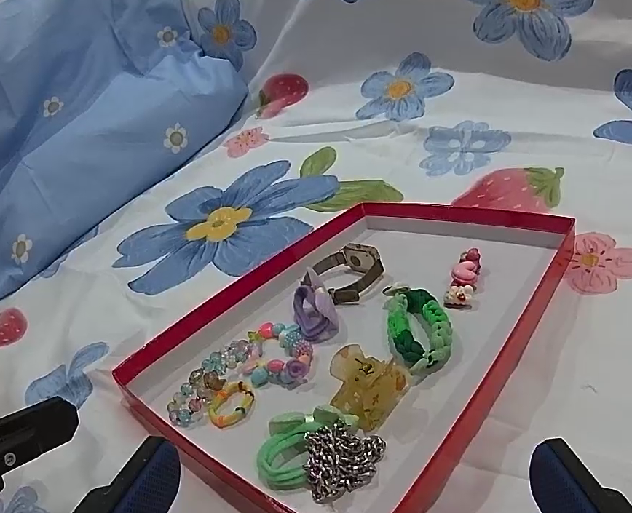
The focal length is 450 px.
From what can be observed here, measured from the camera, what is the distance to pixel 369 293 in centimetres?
33.8

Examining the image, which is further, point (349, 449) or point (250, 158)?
point (250, 158)

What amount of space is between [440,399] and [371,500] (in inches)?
2.77

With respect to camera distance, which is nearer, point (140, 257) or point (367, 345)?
point (367, 345)

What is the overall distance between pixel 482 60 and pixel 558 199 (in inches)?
11.40

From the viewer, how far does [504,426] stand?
195mm

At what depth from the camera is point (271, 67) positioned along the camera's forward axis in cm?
78.1

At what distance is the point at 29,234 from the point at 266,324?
0.499 meters

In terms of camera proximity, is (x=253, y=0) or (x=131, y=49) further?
(x=131, y=49)

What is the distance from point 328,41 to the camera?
687mm

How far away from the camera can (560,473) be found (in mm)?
81

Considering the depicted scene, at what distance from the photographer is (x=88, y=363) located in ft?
1.035

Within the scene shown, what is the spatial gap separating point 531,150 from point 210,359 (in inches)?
15.48

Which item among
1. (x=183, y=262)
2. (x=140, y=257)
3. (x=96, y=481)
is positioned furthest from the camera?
(x=140, y=257)

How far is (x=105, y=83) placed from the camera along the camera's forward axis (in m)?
0.810

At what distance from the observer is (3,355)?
411 mm

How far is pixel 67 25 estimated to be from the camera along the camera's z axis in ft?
2.462

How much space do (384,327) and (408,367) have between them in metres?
0.045

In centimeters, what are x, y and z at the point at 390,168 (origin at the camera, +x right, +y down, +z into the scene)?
(9.0, -11.0, 54.3)

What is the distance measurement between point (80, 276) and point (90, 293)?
8.2 cm

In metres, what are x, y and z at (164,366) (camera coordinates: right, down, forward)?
(-0.109, 0.076, 0.301)

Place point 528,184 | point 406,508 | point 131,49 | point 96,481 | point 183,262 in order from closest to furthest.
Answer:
point 406,508 < point 96,481 < point 528,184 < point 183,262 < point 131,49

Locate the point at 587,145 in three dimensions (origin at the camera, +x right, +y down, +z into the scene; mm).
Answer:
(293, -131, 418)
